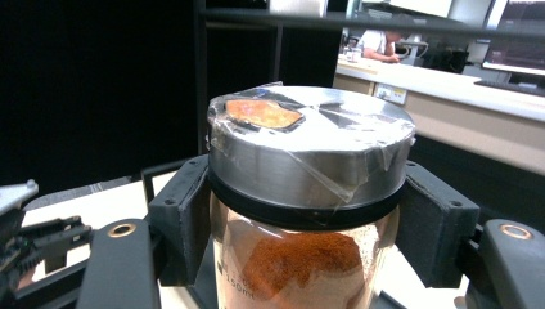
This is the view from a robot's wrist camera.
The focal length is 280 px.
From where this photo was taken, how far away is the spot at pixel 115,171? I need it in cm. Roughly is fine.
140 centimeters.
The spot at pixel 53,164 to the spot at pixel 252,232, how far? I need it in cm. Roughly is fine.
151 centimeters.
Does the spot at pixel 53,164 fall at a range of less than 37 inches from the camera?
No.
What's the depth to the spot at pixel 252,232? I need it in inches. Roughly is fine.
3 inches.
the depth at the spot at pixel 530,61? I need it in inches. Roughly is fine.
58 inches.
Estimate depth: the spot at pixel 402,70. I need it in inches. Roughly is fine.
73 inches.
